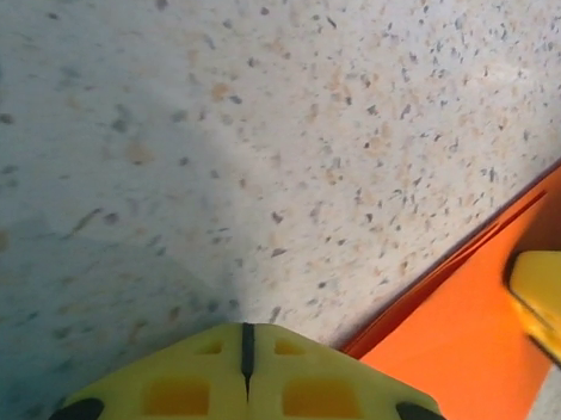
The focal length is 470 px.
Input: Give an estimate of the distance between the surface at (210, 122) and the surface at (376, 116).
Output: 4.8 centimeters
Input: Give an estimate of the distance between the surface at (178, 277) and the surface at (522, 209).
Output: 14.1 centimeters
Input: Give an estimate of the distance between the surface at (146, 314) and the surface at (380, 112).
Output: 7.3 centimeters
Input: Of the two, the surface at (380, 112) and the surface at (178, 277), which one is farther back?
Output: The surface at (380, 112)
